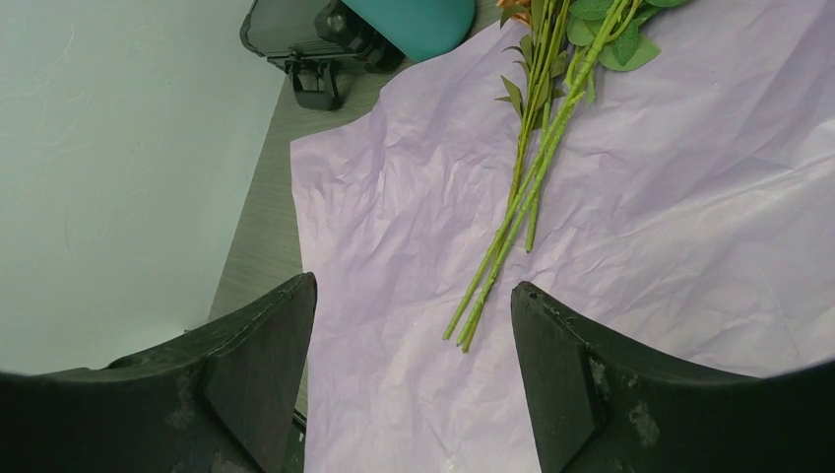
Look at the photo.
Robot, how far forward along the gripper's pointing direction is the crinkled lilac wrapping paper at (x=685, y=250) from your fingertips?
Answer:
approximately 7.6 centimeters
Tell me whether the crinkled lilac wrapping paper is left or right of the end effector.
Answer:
right
